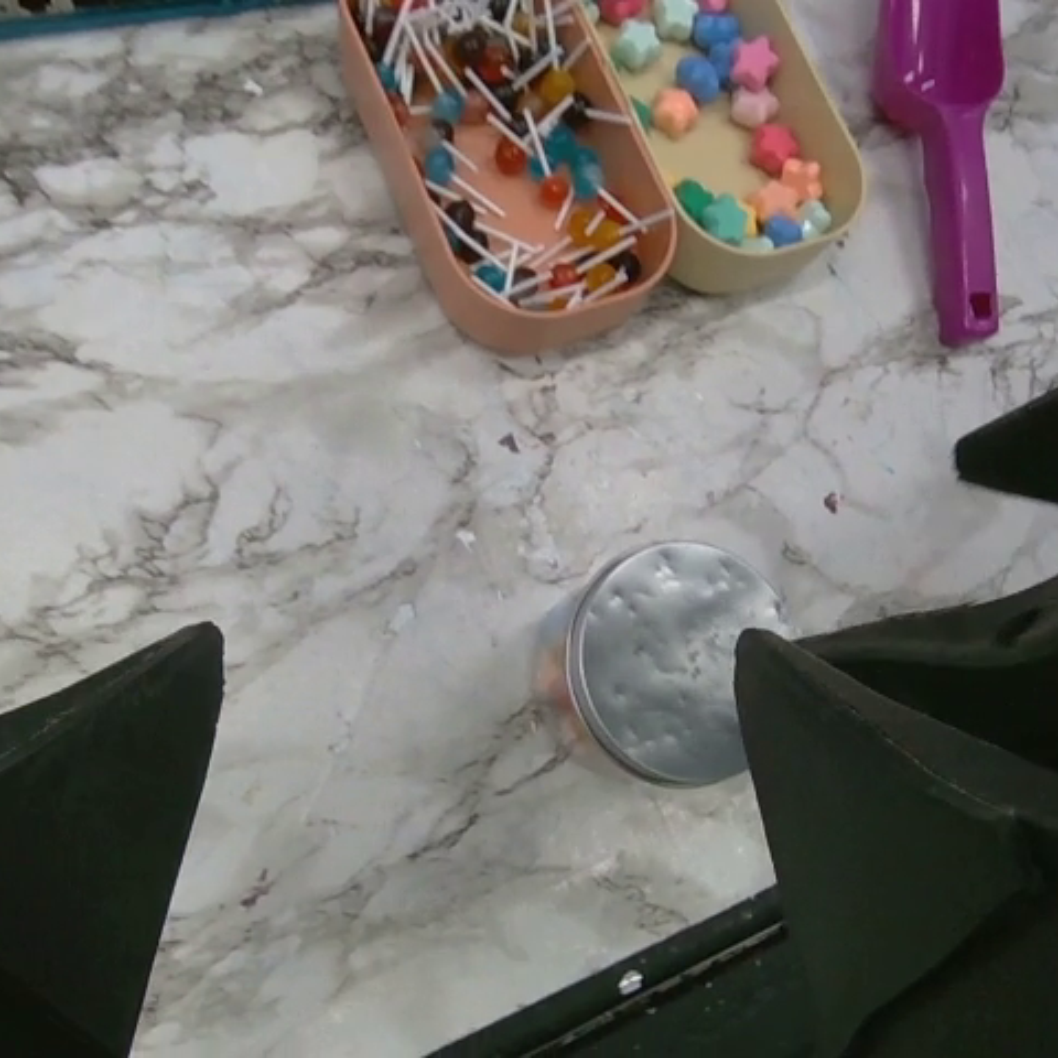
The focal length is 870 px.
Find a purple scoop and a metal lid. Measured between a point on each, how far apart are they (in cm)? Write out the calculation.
Purple scoop: pixel (937, 76), depth ≈ 44.5 cm
Metal lid: pixel (664, 616), depth ≈ 29.4 cm
Offset across the image ≈ 31.7 cm
Depth offset = 44.5 − 29.4 = 15.1 cm
Straight-line distance = √(offset across the image² + depth offset²) = √(31.7² + 15.1²) = 35.1 cm
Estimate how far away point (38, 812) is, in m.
0.09
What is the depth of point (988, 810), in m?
0.07
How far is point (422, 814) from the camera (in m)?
0.33
